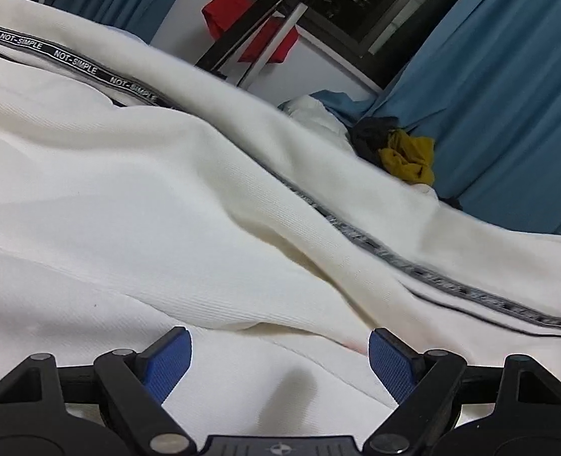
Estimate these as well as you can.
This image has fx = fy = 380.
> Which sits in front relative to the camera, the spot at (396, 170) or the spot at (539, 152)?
The spot at (396, 170)
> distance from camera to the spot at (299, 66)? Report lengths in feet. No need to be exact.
5 ft
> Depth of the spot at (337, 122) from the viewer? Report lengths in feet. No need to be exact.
4 ft
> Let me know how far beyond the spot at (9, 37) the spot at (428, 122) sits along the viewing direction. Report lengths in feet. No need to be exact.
4 ft
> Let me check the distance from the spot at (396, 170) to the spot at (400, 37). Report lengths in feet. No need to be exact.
3 ft
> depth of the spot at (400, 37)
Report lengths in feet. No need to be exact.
5 ft
